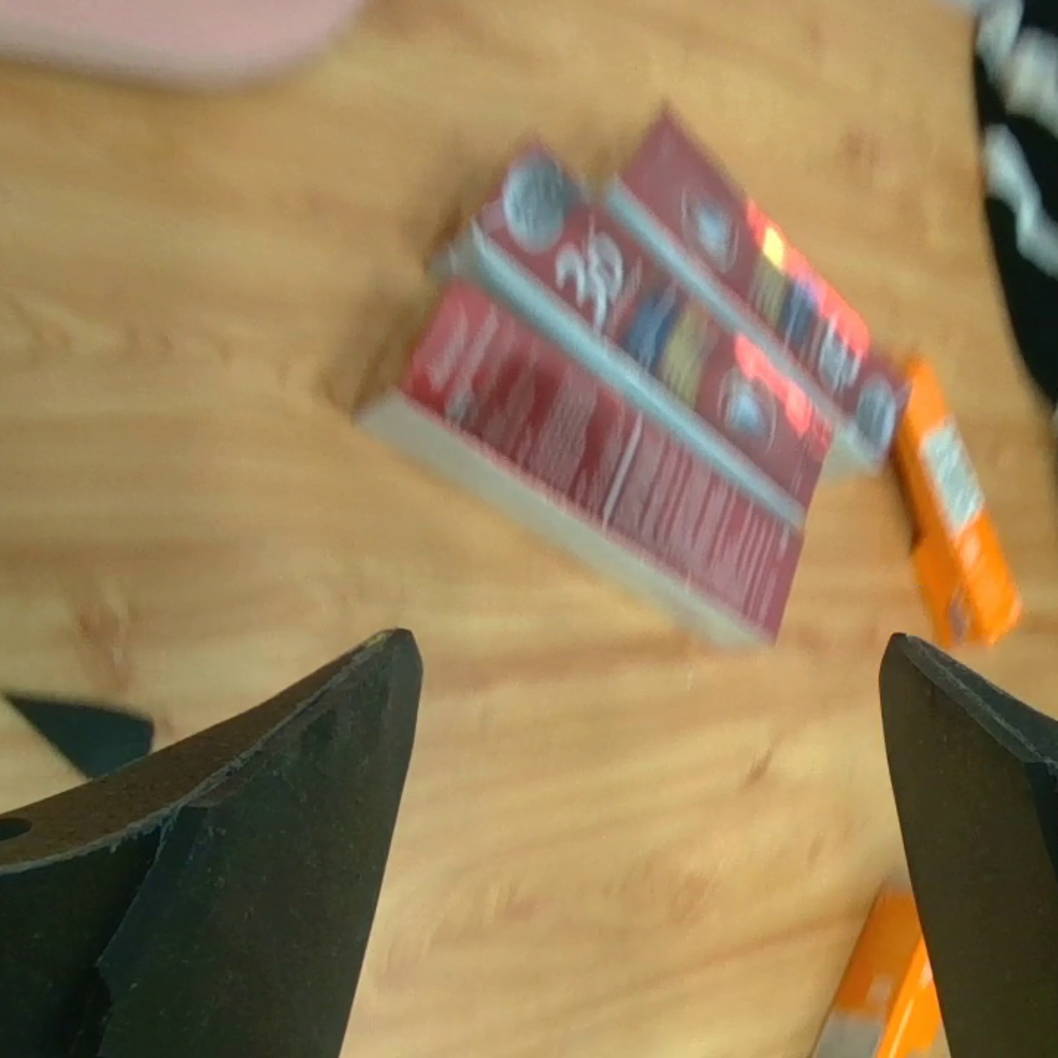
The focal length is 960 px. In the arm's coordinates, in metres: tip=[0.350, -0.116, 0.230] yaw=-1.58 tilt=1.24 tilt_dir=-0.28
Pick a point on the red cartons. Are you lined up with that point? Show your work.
Red cartons: at (629, 375)
Going straight down, the gripper lands at: (250, 728)
Gap right in the picture ≈ 0.122 m
Gap up in the picture ≈ 0.146 m
Picture right, in the arm's axes = (cos(yaw), sin(yaw)) = (cos(-1.58), sin(-1.58)) = (-0.009, -1.000)
Picture up, in the arm's axes = (-sin(yaw), cos(yaw)) = (1.000, -0.009)
Move = gap right * picture right + gap up * picture up = 0.122 * (-0.009, -1.000) + 0.146 * (1.000, -0.009) = (0.145, -0.123) m
Target = tip + move = (0.350, -0.116) + (0.145, -0.123) = (0.495, -0.239) m
Length of the move = sqrt(0.145^2 + (-0.123)^2) = 0.190 m
Lined up (within 0.02 m)? 0.190 >= 0.02, so no
